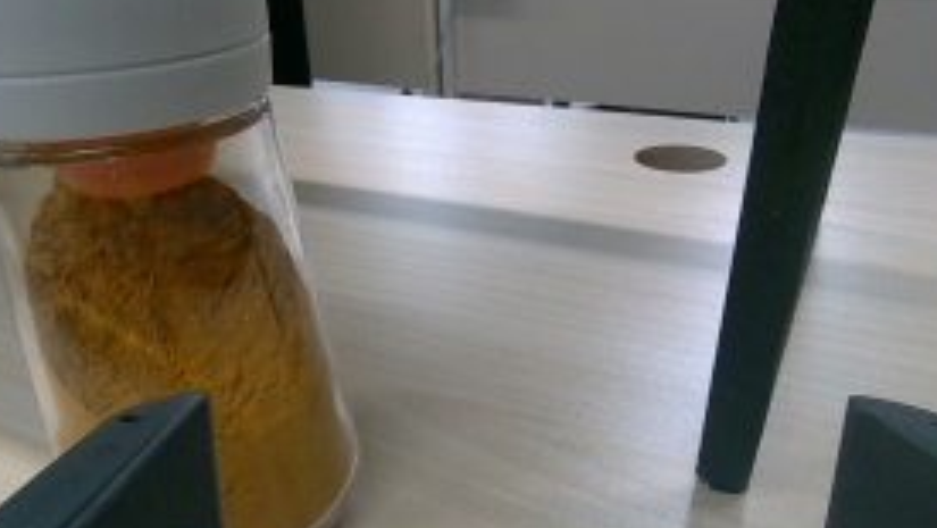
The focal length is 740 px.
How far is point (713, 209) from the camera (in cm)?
26.5
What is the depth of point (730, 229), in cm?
24.9
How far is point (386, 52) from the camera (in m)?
1.686
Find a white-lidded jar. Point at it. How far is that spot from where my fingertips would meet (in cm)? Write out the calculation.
Where the fingertips would meet: at (511, 417), depth ≈ 11.2 cm
White-lidded jar: at (93, 63), depth ≈ 8.1 cm
Forward = object depth - fingertip depth = 8.1 - 11.2 = -3.1 cm
Right of the fingertips ≈ -4.8 cm
Down from the fingertips ≈ -4.1 cm
Distance = √(forward² + right² + down²) = √((-3.1)² + (-4.8)² + (-4.1)²) = 7.0 cm
